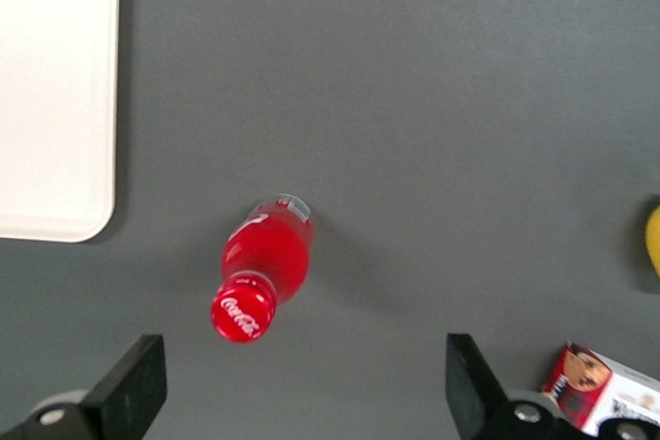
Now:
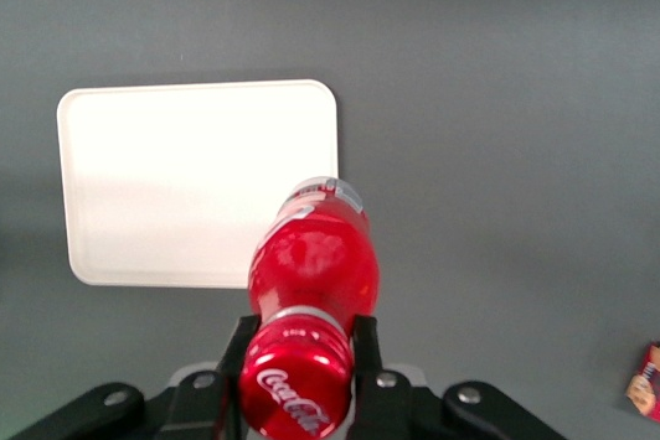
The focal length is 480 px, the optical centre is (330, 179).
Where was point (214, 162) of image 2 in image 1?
out of view
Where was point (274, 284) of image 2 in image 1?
moved
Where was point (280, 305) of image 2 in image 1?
moved
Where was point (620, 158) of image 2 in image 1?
[549, 72]
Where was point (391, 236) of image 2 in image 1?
[201, 165]
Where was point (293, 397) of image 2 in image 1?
moved
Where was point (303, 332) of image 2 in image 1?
moved
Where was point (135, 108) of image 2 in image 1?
out of view
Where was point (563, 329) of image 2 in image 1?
[449, 323]
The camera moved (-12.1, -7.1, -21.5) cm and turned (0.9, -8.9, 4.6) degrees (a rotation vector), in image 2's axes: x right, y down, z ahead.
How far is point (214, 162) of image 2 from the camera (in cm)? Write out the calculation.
Match in image 1: out of view, so can't triangulate
Depth ≈ 62.7 cm
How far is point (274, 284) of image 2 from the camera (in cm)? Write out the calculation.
Match in image 1: it moved, so can't triangulate
Depth ≈ 16.5 cm
